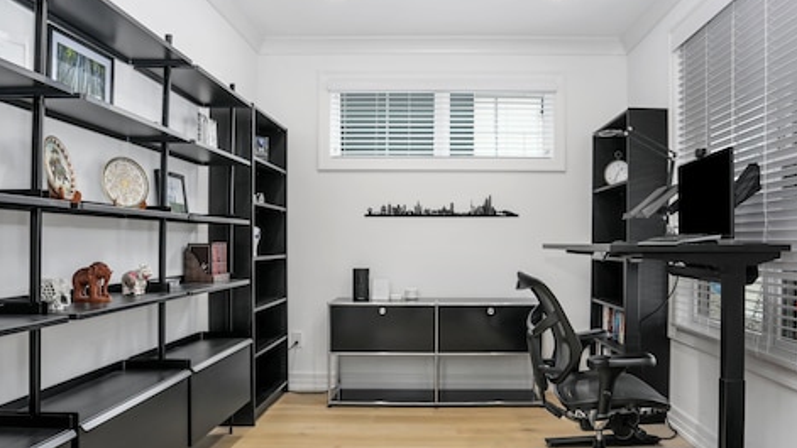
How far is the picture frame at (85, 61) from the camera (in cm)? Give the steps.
Endpoints: (51, 28), (110, 102)
Actual size ≈ 38.1 cm
Size in the image = sqrt((110 - 51)^2 + (102 - 28)^2) = 95 px
Focal length ≈ 590 px
Distance = focal length * actual size / size in the image = 590 * 38.1 / 95 = 236.6 cm
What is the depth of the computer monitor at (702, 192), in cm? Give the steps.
Endpoints: (723, 148), (723, 238)
Actual size ≈ 38.9 cm
Size in the image = 238 - 148 = 90 px
Distance = focal length * actual size / size in the image = 590 * 38.9 / 90 = 255.0 cm
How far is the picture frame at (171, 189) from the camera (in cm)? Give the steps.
Endpoints: (170, 171), (170, 211)
Actual size ≈ 21.6 cm
Size in the image = 211 - 171 = 40 px
Distance = focal length * actual size / size in the image = 590 * 21.6 / 40 = 318.6 cm
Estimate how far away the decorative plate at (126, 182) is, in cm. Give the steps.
Endpoints: (125, 156), (125, 207)
Actual size ≈ 23.3 cm
Size in the image = 207 - 156 = 51 px
Distance = focal length * actual size / size in the image = 590 * 23.3 / 51 = 269.5 cm
